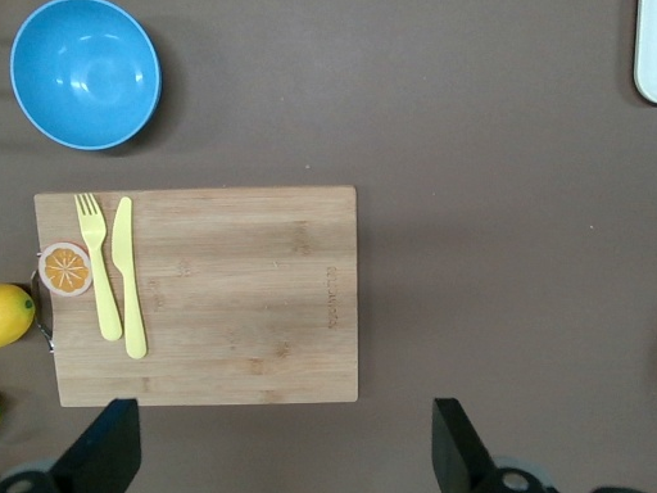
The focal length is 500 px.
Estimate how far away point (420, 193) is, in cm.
52.0
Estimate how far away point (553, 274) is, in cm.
53.5
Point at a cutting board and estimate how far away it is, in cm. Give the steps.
Position in the image: (247, 270)
Opposite edges: (51, 298), (355, 294)
Apparent span = √((355 - 51)² + (298 - 294)²) = 304 px
Physical span ≈ 32.2 cm
Distance = focal length · physical span / apparent span = 500 · 32.2 / 304 = 53.0 cm
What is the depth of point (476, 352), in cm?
55.0
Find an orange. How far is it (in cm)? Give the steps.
Position in the image: (64, 267)
Opposite edges: (65, 243), (65, 295)
Apparent span = 295 - 243 = 52 px
Physical span ≈ 5.6 cm
Distance = focal length · physical span / apparent span = 500 · 5.6 / 52 = 53.8 cm
